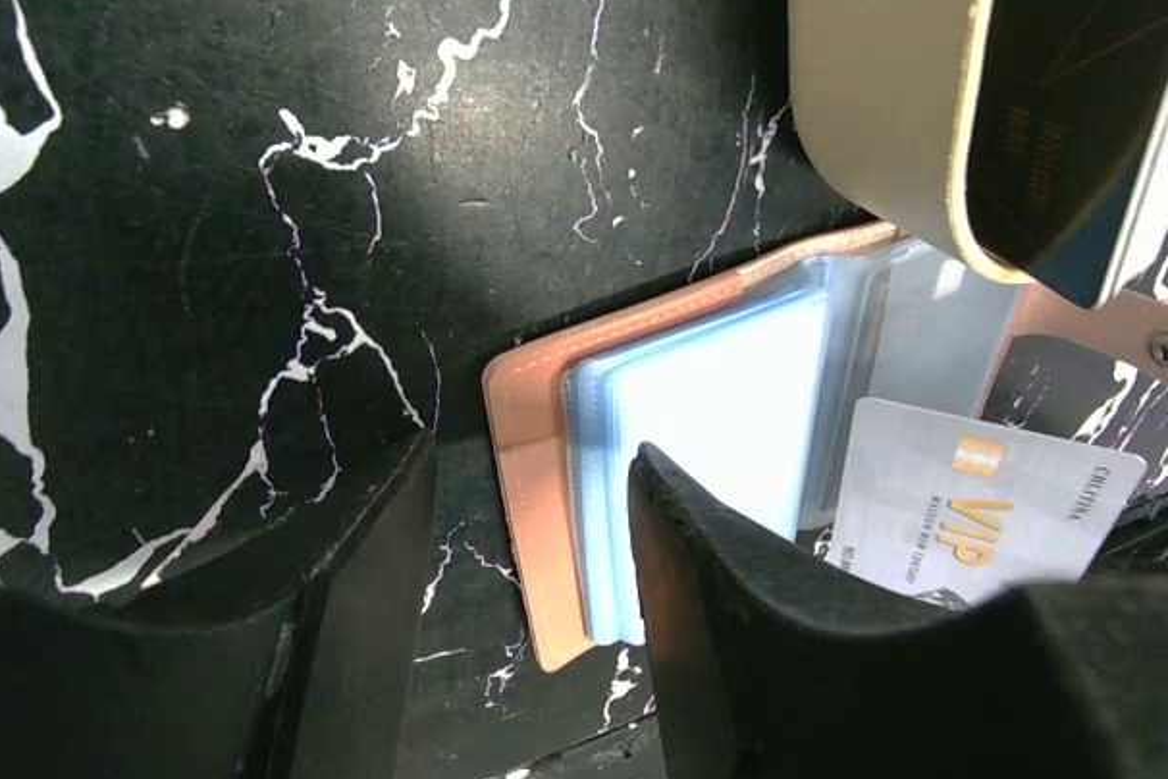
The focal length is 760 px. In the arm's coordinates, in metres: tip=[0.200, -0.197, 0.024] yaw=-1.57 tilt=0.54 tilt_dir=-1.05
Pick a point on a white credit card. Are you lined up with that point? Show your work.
White credit card: at (960, 508)
Spot straight below the gripper: (512, 432)
Error right in the image ≈ 0.100 m
Error up in the image ≈ -0.033 m
Image right, in the arm's axes = (cos(yaw), sin(yaw)) = (cos(-1.57), sin(-1.57)) = (0.001, -1.000)
Image up, in the arm's axes = (-sin(yaw), cos(yaw)) = (1.000, 0.001)
Move = error right × image right + error up × image up = 0.100 × (0.001, -1.000) + (-0.033) × (1.000, 0.001) = (-0.033, -0.100) m
Target = tip + move = (0.200, -0.197) + (-0.033, -0.100) = (0.167, -0.297) m
Distance to move = √((-0.033)² + (-0.100)²) = 0.105 m
Lined up (within 0.02 m)? 0.105 ≥ 0.02, so no
